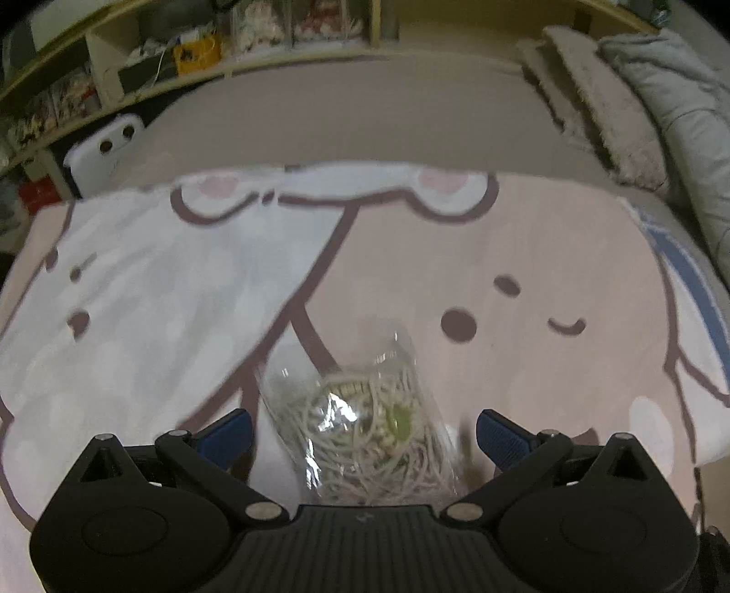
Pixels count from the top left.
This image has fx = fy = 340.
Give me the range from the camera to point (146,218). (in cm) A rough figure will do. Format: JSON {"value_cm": 25}
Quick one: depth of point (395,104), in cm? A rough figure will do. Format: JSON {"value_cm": 42}
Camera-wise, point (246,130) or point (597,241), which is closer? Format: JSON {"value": "point (597,241)"}
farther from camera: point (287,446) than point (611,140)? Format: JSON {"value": false}
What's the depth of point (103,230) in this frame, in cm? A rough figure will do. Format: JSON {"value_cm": 24}
